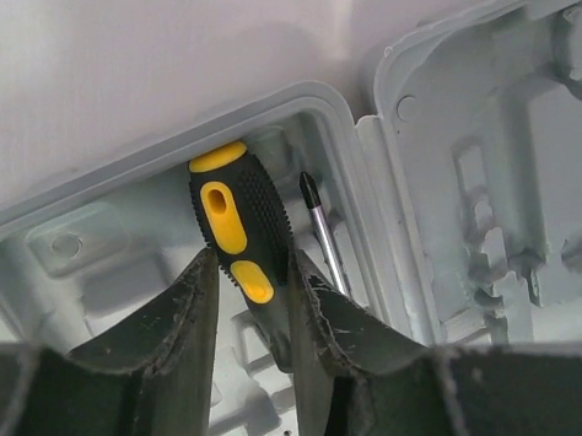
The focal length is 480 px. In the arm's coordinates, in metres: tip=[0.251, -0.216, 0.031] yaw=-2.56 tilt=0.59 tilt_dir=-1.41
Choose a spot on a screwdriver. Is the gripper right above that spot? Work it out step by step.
Screwdriver: at (237, 204)
Spot straight below the gripper: (251, 261)
Error right in the picture ~ -0.005 m
Error up in the picture ~ 0.021 m
Picture right, in the arm's axes = (cos(yaw), sin(yaw)) = (cos(-2.56), sin(-2.56)) = (-0.836, -0.549)
Picture up, in the arm's axes = (-sin(yaw), cos(yaw)) = (0.549, -0.836)
Move = error right * picture right + error up * picture up = -0.005 * (-0.836, -0.549) + 0.021 * (0.549, -0.836) = (0.016, -0.015) m
New position = tip + move = (0.251, -0.216) + (0.016, -0.015) = (0.267, -0.231) m
Length of the move = sqrt(0.016**2 + (-0.015)**2) = 0.022 m
Lined up (within 0.02 m)? 0.022 >= 0.02, so no
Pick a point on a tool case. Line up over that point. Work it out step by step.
Tool case: at (483, 195)
Spot straight below the gripper: (251, 261)
Error right in the picture ~ 0.093 m
Error up in the picture ~ 0.008 m
Picture right, in the arm's axes = (cos(yaw), sin(yaw)) = (cos(-2.56), sin(-2.56)) = (-0.836, -0.549)
Picture up, in the arm's axes = (-sin(yaw), cos(yaw)) = (0.549, -0.836)
Move = error right * picture right + error up * picture up = 0.093 * (-0.836, -0.549) + 0.008 * (0.549, -0.836) = (-0.073, -0.058) m
New position = tip + move = (0.251, -0.216) + (-0.073, -0.058) = (0.178, -0.274) m
Length of the move = sqrt((-0.073)**2 + (-0.058)**2) = 0.093 m
Lined up to begin with (within 0.02 m)? 0.093 >= 0.02, so no
